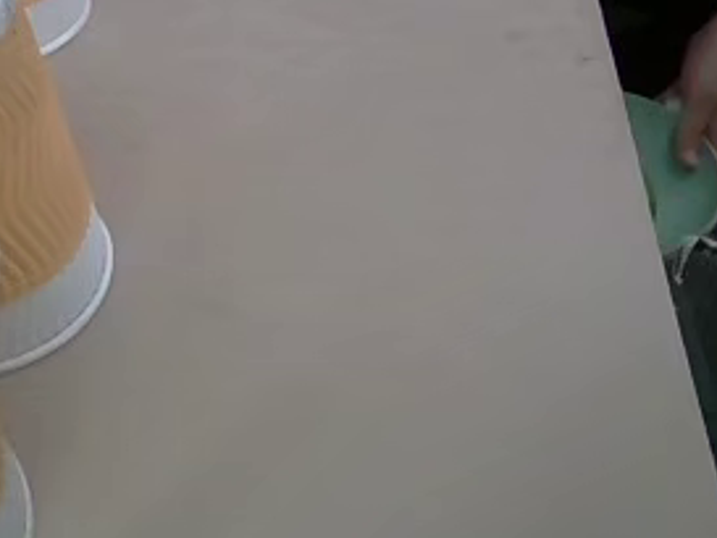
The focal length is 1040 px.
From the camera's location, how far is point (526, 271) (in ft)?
0.888

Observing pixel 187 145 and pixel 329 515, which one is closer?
pixel 329 515

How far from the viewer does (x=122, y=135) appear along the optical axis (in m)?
0.307

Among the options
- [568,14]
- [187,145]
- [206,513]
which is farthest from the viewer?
[568,14]

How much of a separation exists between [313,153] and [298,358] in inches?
2.98

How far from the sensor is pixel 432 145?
0.305m

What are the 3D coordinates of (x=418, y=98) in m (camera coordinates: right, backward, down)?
(0.018, -0.320, -0.053)

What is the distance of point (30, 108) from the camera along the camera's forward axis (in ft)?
0.721

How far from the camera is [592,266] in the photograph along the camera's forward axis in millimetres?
272

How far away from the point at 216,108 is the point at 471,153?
79 mm

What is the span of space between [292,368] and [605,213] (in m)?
0.097

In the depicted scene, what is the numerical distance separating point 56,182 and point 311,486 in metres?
0.089

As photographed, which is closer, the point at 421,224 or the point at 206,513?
the point at 206,513

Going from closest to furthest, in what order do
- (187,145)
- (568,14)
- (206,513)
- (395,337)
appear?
1. (206,513)
2. (395,337)
3. (187,145)
4. (568,14)

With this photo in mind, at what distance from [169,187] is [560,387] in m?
0.120

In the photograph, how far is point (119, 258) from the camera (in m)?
0.272

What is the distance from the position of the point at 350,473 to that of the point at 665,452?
6.8cm

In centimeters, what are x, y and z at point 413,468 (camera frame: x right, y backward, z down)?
(1.1, -23.1, 4.3)

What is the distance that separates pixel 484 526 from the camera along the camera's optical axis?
221 millimetres

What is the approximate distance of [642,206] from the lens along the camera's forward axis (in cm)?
28.8

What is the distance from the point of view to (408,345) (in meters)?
0.253

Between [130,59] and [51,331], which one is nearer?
[51,331]

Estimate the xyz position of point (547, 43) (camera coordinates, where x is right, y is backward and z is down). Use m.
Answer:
(0.061, -0.341, -0.074)
